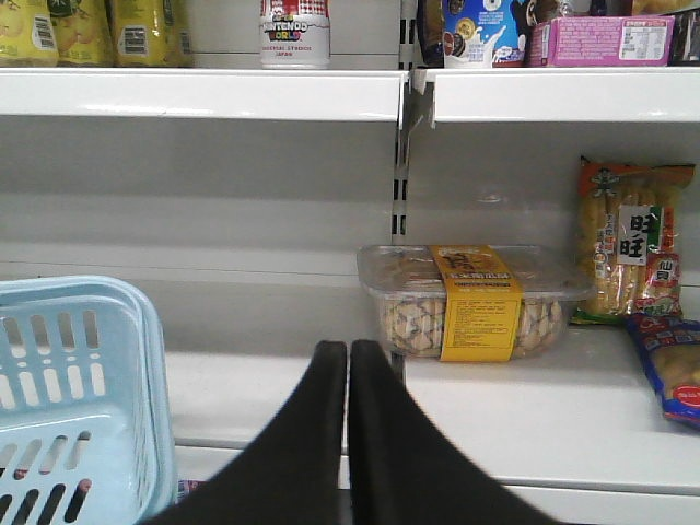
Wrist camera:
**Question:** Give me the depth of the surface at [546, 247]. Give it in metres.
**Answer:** 0.669 meters

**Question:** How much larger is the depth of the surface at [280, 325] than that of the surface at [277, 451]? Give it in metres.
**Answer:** 0.586 meters

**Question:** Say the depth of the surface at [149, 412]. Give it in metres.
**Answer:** 0.310 meters

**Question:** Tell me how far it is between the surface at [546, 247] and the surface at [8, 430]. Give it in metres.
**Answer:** 0.577 meters

